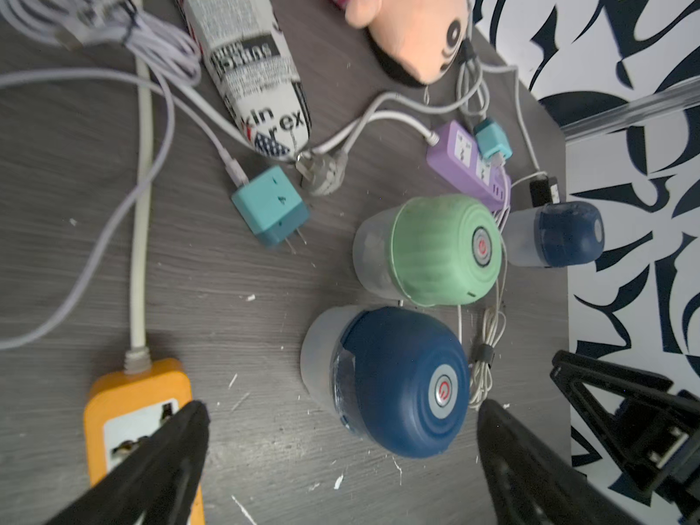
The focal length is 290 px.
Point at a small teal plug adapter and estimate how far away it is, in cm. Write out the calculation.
Location: (267, 201)
Endpoints: (246, 223), (296, 191)
Apparent size = sqrt((296 - 246)^2 + (223 - 191)^2) = 59 px
Physical size ≈ 4.4 cm
Depth = focal length * physical size / apparent size = 290 * 4.4 / 59 = 21.6 cm
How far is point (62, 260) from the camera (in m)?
0.16
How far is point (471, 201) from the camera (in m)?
0.22
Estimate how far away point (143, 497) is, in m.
0.07
